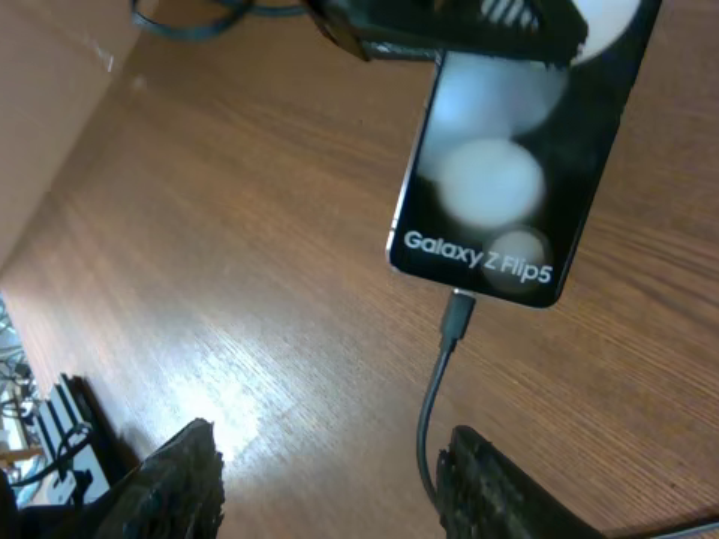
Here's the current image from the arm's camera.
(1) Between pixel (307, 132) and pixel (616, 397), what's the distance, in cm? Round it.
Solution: 32
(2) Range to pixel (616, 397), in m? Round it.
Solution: 0.24
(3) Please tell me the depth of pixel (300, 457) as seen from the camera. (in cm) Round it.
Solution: 33
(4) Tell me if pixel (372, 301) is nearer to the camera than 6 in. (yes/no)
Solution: No.
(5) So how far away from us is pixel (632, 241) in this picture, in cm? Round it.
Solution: 26
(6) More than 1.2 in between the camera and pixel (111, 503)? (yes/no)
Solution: Yes.
